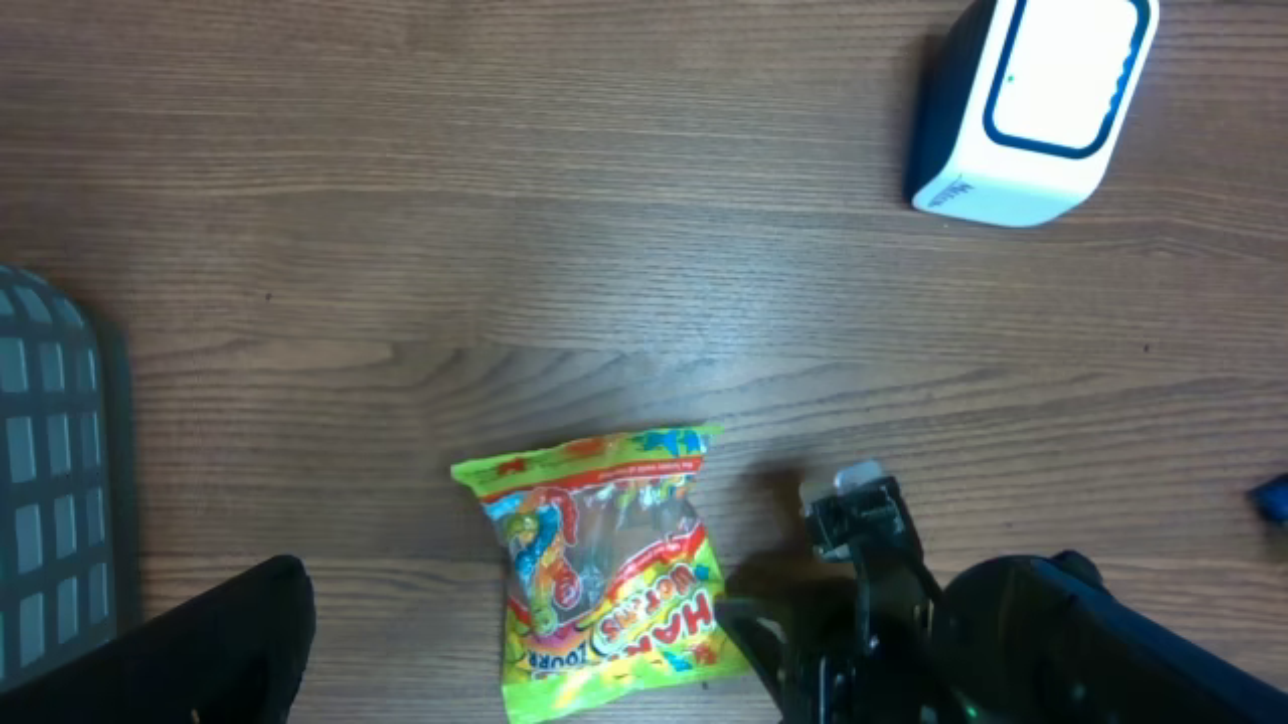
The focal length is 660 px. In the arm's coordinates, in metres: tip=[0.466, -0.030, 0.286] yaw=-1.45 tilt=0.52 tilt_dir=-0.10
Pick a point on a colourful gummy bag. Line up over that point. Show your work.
Colourful gummy bag: pixel (614, 586)
Where the gripper would land: (584, 451)
Error right in the picture ≈ 0.017 m
Error up in the picture ≈ -0.072 m
Picture right, in the arm's axes = (cos(yaw), sin(yaw)) = (cos(-1.45), sin(-1.45)) = (0.121, -0.993)
Picture up, in the arm's axes = (-sin(yaw), cos(yaw)) = (0.993, 0.121)
Move = error right × picture right + error up × picture up = 0.017 × (0.121, -0.993) + (-0.072) × (0.993, 0.121) = (-0.069, -0.026) m
Target = tip + move = (0.466, -0.030) + (-0.069, -0.026) = (0.397, -0.056) m
Distance to move = √((-0.069)² + (-0.026)²) = 0.074 m
Lined up to begin with (within 0.02 m)? 0.074 ≥ 0.02, so no
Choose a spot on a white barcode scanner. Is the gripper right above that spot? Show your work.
White barcode scanner: pixel (1031, 83)
Where the gripper would land: (584, 451)
Error right in the picture ≈ 0.228 m
Error up in the picture ≈ 0.197 m
Picture right, in the arm's axes = (cos(yaw), sin(yaw)) = (cos(-1.45), sin(-1.45)) = (0.121, -0.993)
Picture up, in the arm's axes = (-sin(yaw), cos(yaw)) = (0.993, 0.121)
Move = error right × picture right + error up × picture up = 0.228 × (0.121, -0.993) + 0.197 × (0.993, 0.121) = (0.223, -0.203) m
Target = tip + move = (0.466, -0.030) + (0.223, -0.203) = (0.689, -0.233) m
Distance to move = √(0.223² + (-0.203)²) = 0.302 m
Lined up (within 0.02 m)? 0.302 ≥ 0.02, so no
